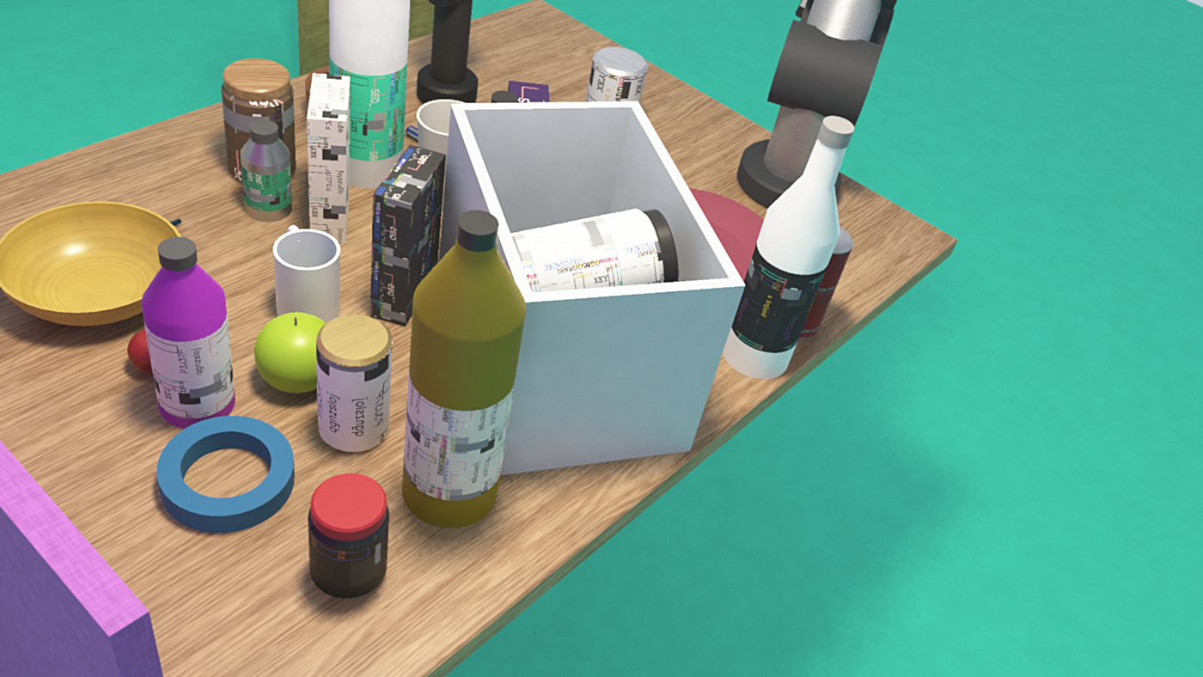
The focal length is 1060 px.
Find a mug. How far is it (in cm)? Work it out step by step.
Location: (308, 283)
Edges: (275, 274), (339, 274)
Apparent size = 339 - 275 = 64 px
Real size ≈ 6.3 cm
Distance = focal length × real size / apparent size = 1060 × 6.3 / 64 = 104.3 cm
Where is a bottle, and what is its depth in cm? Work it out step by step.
Location: (265, 173)
Edges: (263, 119), (268, 221)
Apparent size = √((268 - 263)² + (221 - 119)²) = 102 px
Real size ≈ 11.8 cm
Distance = focal length × real size / apparent size = 1060 × 11.8 / 102 = 122.6 cm
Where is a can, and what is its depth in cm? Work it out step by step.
Location: (353, 382)
Edges: (354, 314), (354, 451)
Apparent size = 451 - 314 = 137 px
Real size ≈ 13.1 cm
Distance = focal length × real size / apparent size = 1060 × 13.1 / 137 = 101.4 cm
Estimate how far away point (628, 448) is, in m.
1.041
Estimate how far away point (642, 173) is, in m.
1.103
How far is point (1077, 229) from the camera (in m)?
3.102
